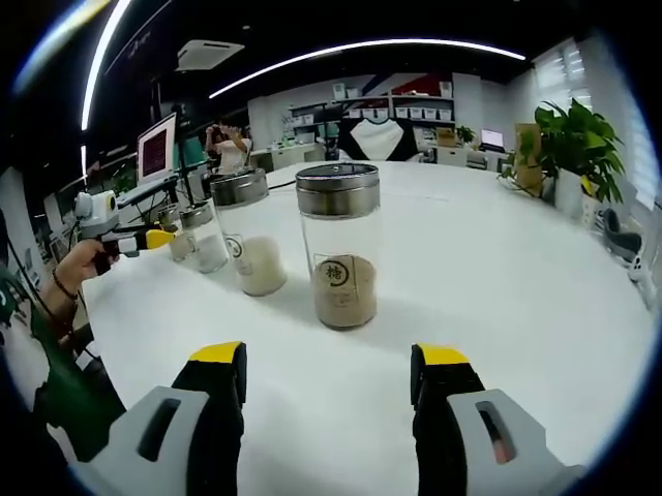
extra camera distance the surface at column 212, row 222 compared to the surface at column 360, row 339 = 89 mm.
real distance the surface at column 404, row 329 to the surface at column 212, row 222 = 248 mm.
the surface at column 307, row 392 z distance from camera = 123 mm.
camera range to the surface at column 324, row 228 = 129 mm.
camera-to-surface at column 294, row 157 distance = 3347 mm.
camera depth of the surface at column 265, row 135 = 5383 mm.
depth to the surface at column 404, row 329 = 162 mm.
